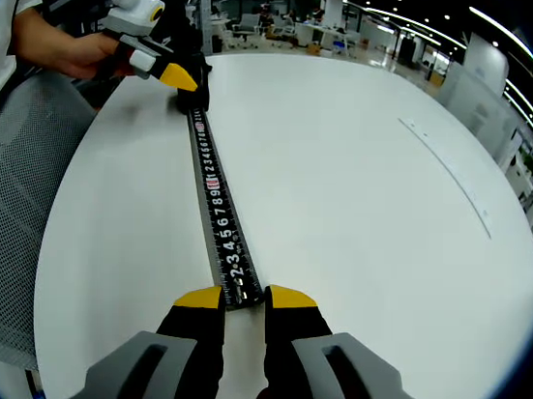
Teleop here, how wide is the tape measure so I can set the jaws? Somewhere near 0.026 m.
